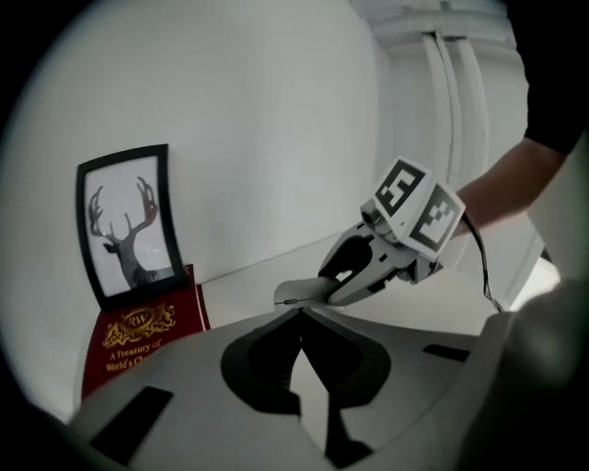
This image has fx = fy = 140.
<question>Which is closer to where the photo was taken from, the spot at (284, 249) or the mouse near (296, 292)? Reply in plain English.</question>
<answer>Between the spot at (284, 249) and the mouse near (296, 292), the one closer to the camera is the mouse near (296, 292).</answer>
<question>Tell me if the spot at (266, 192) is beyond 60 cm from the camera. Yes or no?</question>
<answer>No.</answer>
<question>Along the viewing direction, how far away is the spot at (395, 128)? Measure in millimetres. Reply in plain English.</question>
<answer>The range from the camera to the spot at (395, 128) is 631 mm.</answer>
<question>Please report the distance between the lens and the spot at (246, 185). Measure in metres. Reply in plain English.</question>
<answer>Looking through the camera, the spot at (246, 185) is about 0.241 m away.</answer>
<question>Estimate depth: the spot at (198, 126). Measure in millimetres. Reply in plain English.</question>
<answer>In camera coordinates, the spot at (198, 126) has a depth of 153 mm.</answer>
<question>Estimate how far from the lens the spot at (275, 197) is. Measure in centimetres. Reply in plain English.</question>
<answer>In camera coordinates, the spot at (275, 197) has a depth of 29.1 cm.</answer>
